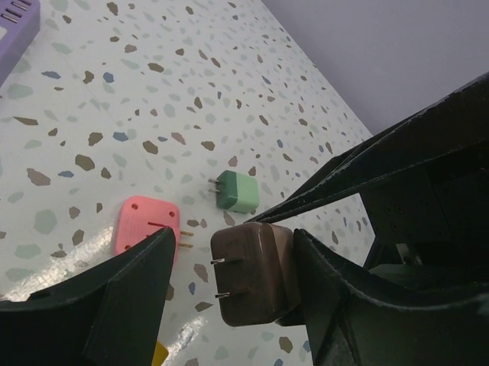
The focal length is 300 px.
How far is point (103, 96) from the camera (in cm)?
32.5
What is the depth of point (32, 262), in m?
0.22
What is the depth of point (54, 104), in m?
0.29
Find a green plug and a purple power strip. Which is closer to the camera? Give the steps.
Green plug: pixel (237, 194), depth ≈ 33.4 cm
Purple power strip: pixel (23, 30), depth ≈ 27.8 cm
Comparison: 27.8 < 33.4
Closer to the camera: purple power strip
